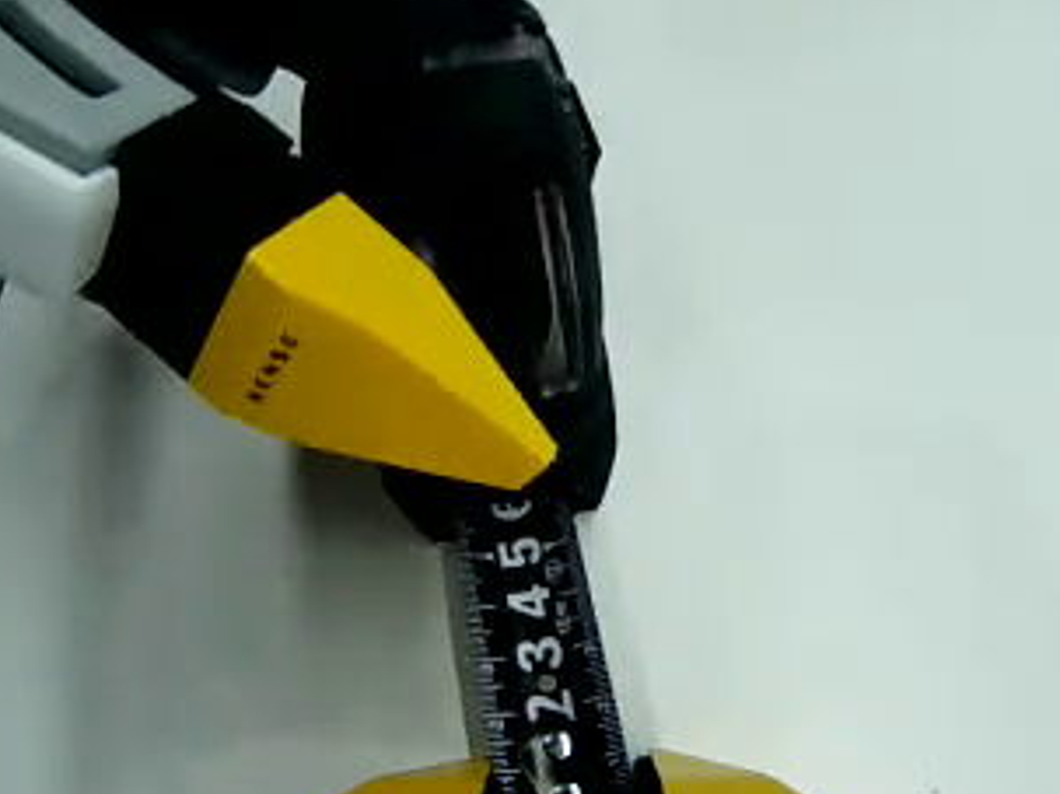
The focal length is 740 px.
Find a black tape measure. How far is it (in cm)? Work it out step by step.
Position in the image: (526, 627)
Edges: (464, 681), (604, 649)
Apparent size = √((604 - 464)² + (681 - 649)²) = 144 px
True size ≈ 2.3 cm
Distance from the camera = focal length · true size / apparent size = 740 · 2.3 / 144 = 11.8 cm
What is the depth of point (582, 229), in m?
0.115
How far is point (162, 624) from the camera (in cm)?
14.3
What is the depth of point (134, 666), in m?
0.137
